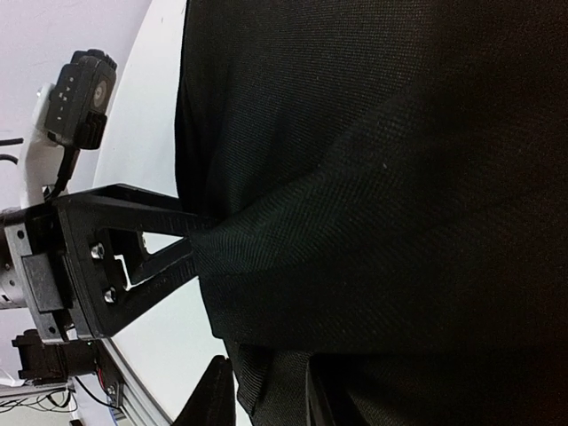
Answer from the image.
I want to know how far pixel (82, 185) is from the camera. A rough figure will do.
49 cm
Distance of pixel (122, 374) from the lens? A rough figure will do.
37 cm
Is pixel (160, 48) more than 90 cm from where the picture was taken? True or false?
false
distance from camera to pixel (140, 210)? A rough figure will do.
13 cm
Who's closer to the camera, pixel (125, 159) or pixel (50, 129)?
pixel (50, 129)
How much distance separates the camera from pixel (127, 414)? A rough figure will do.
37 cm
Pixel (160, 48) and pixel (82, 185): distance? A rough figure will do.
29 cm
